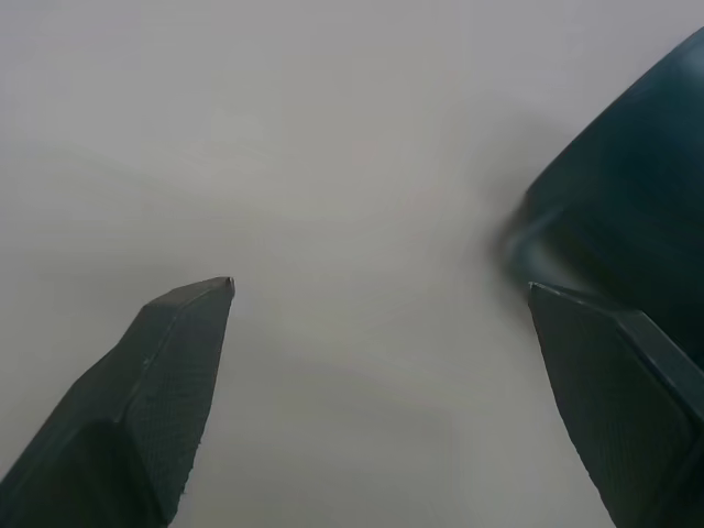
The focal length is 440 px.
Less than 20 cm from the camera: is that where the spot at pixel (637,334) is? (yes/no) Yes.
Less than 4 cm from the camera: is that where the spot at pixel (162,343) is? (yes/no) No.
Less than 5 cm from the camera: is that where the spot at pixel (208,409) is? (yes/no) No.
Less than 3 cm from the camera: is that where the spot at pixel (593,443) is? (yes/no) No.
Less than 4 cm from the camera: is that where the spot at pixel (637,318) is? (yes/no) No.
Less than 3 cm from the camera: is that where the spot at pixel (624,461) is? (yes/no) No.
